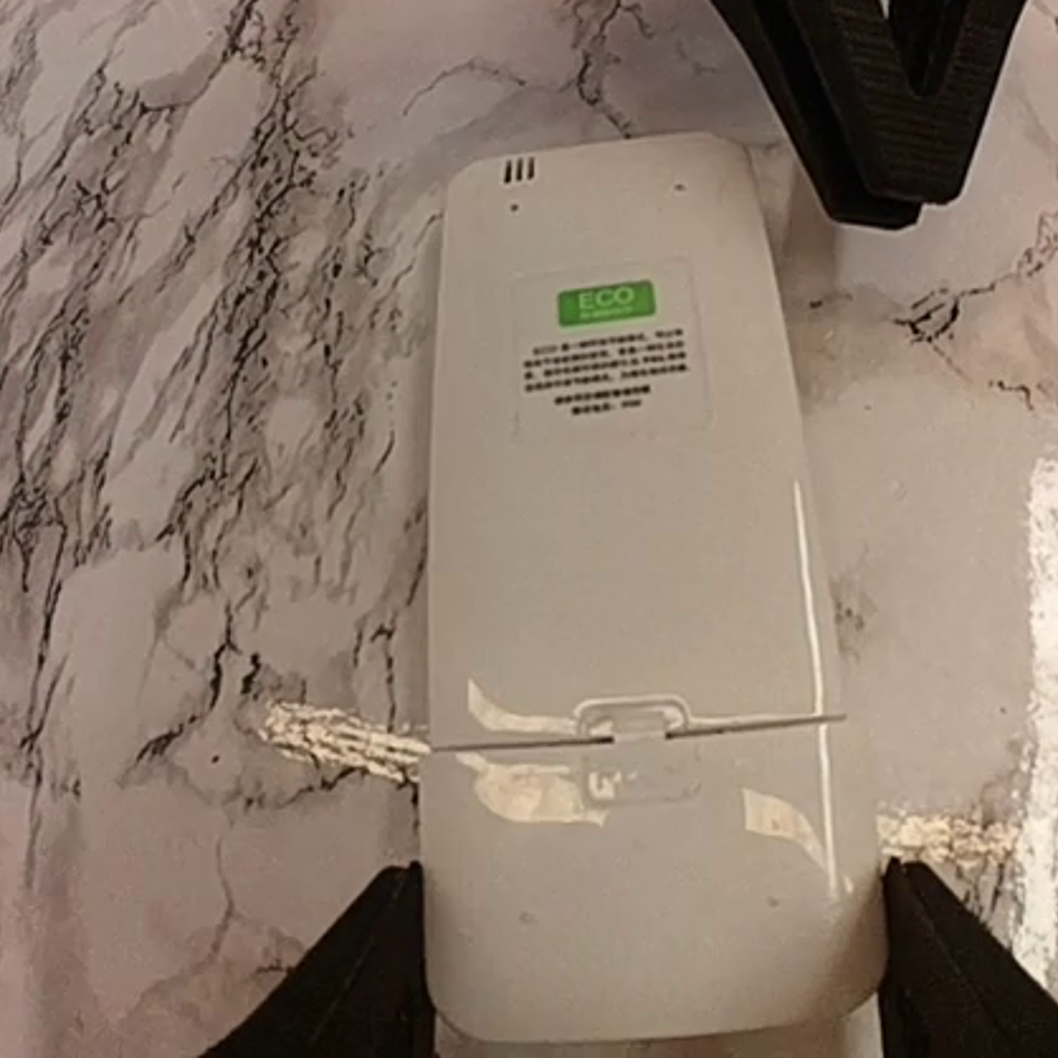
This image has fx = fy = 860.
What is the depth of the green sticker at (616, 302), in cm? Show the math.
Physical size ≈ 1.5 cm
Edge pixels: (557, 310), (655, 297)
Size in pixels = sqrt((655 - 557)^2 + (310 - 297)^2) = 99 px
Depth = focal length * physical size / size in pixels = 860 * 1.5 / 99 = 13.0 cm
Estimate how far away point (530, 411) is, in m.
0.122
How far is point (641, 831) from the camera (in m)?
0.092
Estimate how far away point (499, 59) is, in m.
0.185
